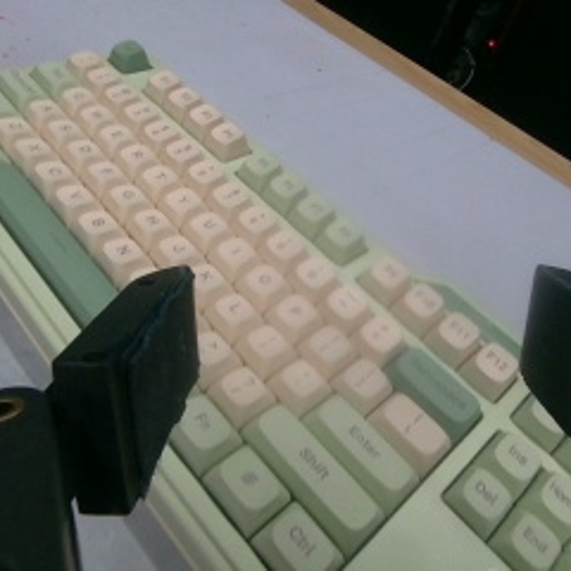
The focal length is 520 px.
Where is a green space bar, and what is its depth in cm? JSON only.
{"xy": [63, 262], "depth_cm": 19.3}
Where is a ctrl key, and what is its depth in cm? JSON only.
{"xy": [293, 546], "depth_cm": 14.5}
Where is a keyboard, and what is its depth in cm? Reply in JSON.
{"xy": [367, 453], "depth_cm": 16.8}
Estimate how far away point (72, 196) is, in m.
0.216
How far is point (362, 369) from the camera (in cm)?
19.0
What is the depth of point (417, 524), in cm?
16.2
